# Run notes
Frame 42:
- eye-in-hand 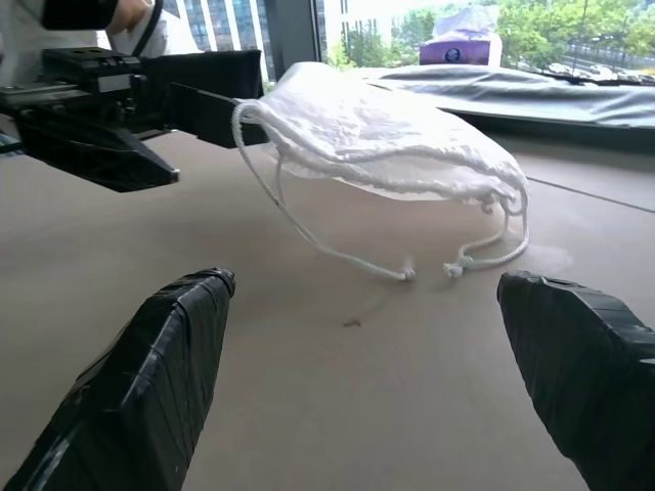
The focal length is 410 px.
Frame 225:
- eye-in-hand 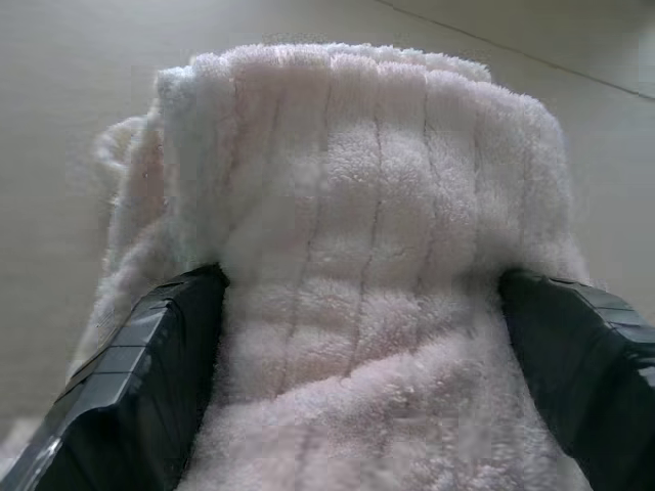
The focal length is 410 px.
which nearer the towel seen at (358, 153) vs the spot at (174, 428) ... The spot at (174, 428)
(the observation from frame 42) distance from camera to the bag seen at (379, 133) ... 23.2 cm
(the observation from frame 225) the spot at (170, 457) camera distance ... 6.5 cm
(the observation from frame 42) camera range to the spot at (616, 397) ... 6.2 cm
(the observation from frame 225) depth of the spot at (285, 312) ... 8.3 cm
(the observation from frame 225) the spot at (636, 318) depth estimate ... 6.6 cm
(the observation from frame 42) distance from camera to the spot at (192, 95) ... 22.2 cm
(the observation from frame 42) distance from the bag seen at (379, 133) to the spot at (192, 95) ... 10.6 cm
